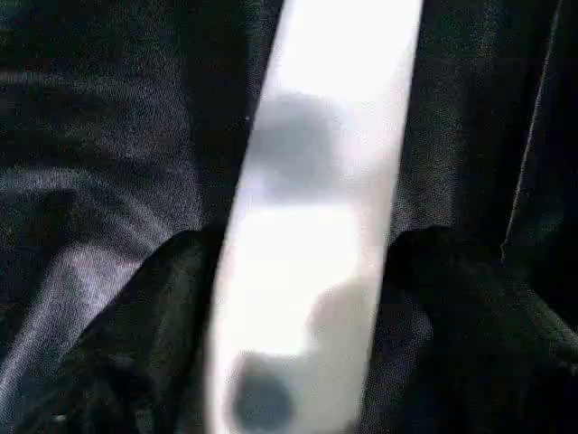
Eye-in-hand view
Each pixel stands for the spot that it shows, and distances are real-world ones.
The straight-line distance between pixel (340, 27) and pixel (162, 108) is six centimetres.
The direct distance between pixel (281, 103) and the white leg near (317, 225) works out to three centimetres.
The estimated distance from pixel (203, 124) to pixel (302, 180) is five centimetres.
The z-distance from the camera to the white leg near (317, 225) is eight centimetres.
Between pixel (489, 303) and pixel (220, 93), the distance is nine centimetres.
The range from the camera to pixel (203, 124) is eleven centimetres.
